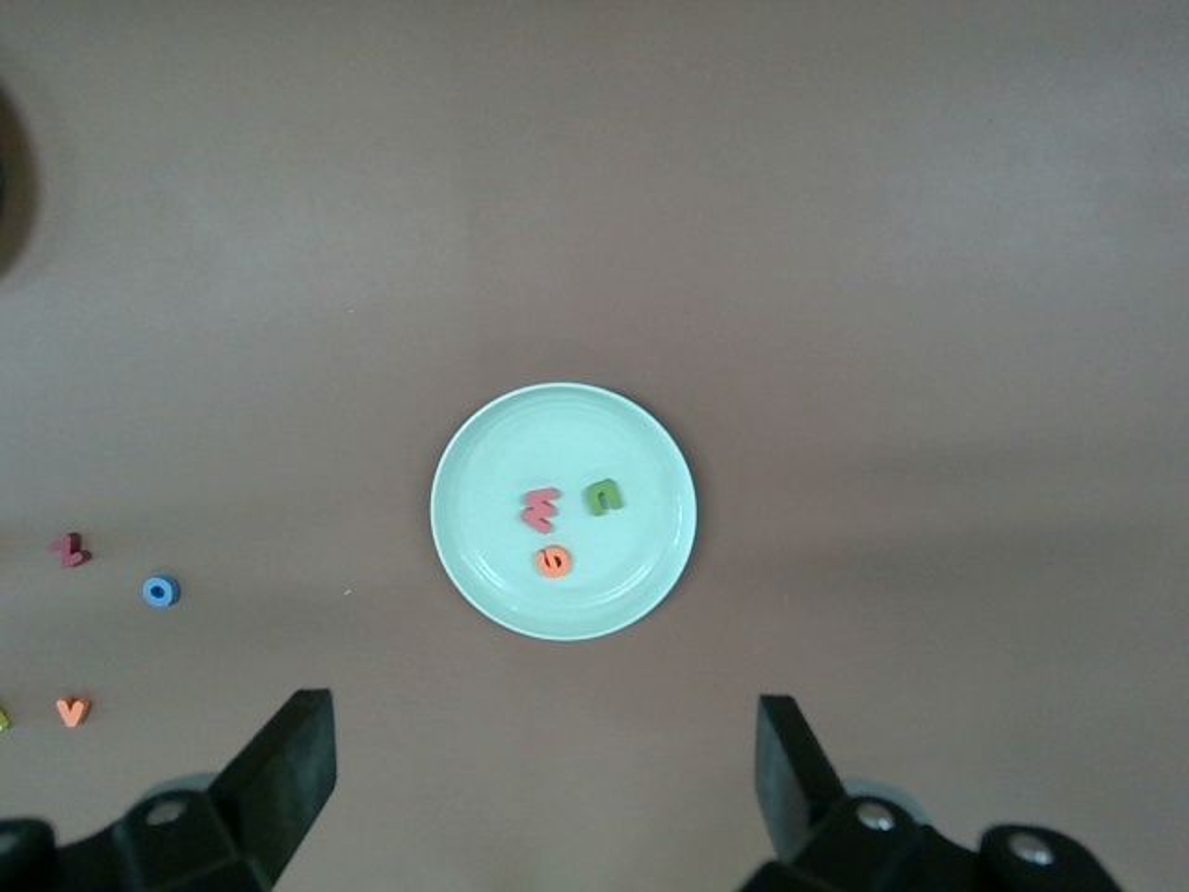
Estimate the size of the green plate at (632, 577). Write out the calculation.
Actual span ≈ 20.0 cm
Opposite edges: (430, 511), (697, 511)
Span in the image = 697 − 430 = 267 px
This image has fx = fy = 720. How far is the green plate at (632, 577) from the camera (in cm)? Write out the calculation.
Depth = focal length × actual span / span in the image = 720 × 20.0 / 267 = 53.9 cm
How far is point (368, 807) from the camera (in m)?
0.615
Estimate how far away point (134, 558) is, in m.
0.582
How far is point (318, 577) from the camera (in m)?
0.578
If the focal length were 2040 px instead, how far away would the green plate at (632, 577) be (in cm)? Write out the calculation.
Depth = focal length × actual span / span in the image = 2040 × 20.0 / 267 = 152.8 cm
